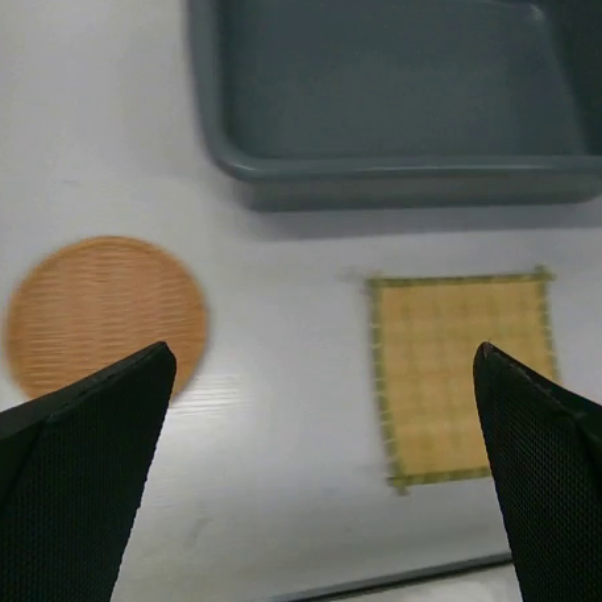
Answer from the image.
<question>Is the round woven disc at x=106, y=298 leftward or rightward of the gripper?</question>
<answer>left</answer>
<question>How far is the round woven disc at x=106, y=298 beyond where the jaws currently end, along the gripper axis? I need it in inches.</question>
<answer>8.5</answer>
